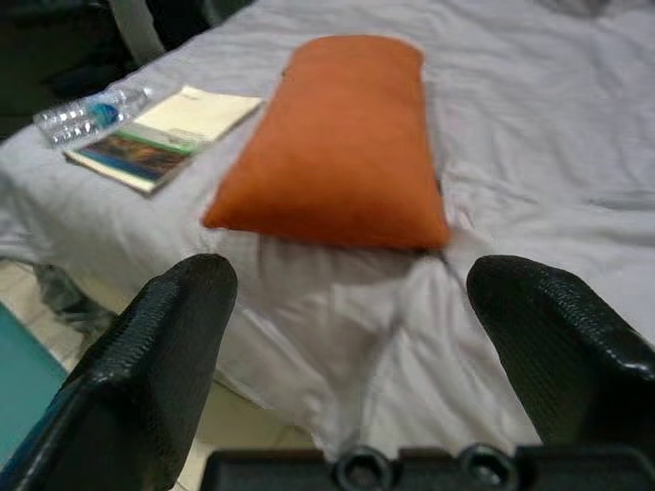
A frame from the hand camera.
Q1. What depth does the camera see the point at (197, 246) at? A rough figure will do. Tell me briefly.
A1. 52 centimeters, roughly.

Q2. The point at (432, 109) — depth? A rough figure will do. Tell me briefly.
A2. Roughly 65 centimeters.

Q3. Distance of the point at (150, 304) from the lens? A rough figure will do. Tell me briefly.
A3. Approximately 7 centimeters.

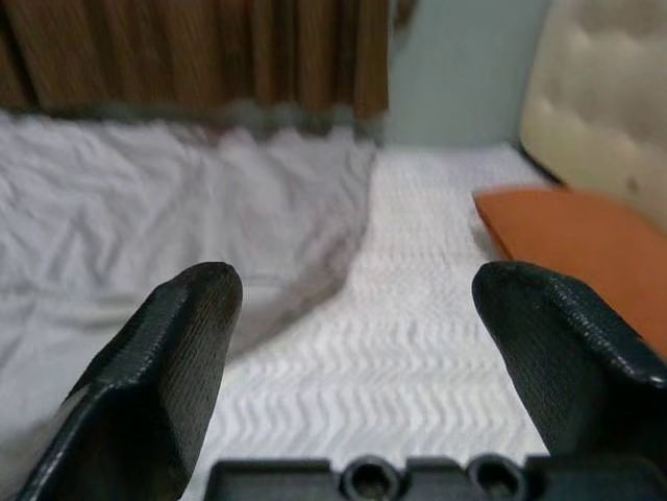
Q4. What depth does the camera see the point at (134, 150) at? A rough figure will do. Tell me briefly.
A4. 101 centimeters, roughly.

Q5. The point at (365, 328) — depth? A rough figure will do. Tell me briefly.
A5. Roughly 52 centimeters.

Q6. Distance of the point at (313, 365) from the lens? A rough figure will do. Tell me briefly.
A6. Approximately 47 centimeters.

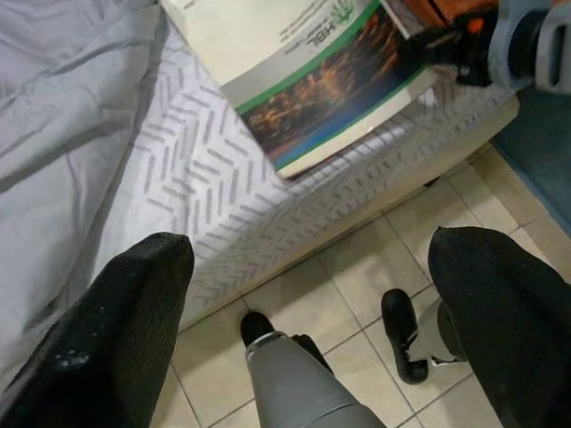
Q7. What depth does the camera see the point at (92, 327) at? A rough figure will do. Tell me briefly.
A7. 6 centimeters, roughly.

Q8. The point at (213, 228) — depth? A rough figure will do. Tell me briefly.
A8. Roughly 38 centimeters.

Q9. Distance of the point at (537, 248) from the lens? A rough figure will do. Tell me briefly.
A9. Approximately 85 centimeters.

